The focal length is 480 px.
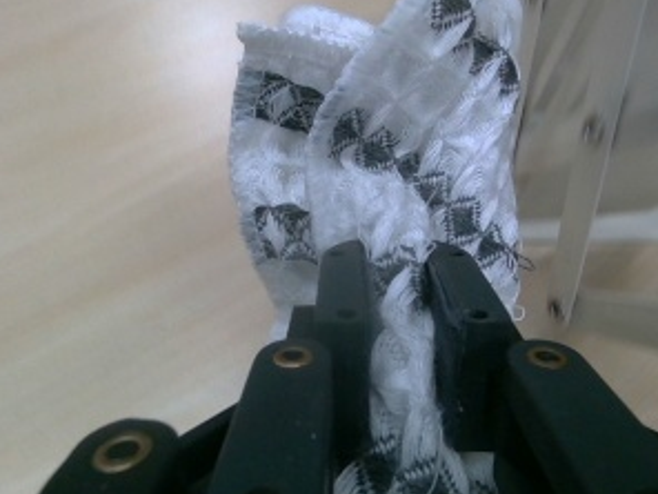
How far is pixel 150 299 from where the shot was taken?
20.9cm

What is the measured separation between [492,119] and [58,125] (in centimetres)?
23.4

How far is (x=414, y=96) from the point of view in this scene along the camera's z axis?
4.36 inches

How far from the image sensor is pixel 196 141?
25.5 cm

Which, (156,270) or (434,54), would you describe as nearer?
(434,54)

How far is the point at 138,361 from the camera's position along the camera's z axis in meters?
0.20

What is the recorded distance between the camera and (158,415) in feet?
0.61

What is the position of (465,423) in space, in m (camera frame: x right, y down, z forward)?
(0.023, 0.030, 0.080)

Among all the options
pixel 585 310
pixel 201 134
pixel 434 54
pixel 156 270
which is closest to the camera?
pixel 434 54

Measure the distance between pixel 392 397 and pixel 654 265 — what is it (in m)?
0.20

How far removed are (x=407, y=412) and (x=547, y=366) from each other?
26mm

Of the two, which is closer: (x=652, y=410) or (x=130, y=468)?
(x=130, y=468)

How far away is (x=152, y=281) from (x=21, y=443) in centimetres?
7.5

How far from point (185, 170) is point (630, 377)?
0.22 meters

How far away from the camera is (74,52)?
28.8 centimetres

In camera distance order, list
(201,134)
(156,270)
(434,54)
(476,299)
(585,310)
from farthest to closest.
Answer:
(201,134) > (156,270) > (585,310) > (434,54) > (476,299)

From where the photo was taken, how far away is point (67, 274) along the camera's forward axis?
0.21 metres

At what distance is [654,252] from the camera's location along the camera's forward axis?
22.7 cm

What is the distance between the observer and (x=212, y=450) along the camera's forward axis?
6.9 centimetres

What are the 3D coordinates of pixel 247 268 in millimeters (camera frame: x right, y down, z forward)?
(-36, 10, 218)

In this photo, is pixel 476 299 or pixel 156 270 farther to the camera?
pixel 156 270

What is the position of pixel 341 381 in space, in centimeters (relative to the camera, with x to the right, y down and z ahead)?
(0.2, 2.2, 7.8)

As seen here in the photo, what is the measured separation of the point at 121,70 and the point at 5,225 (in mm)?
111
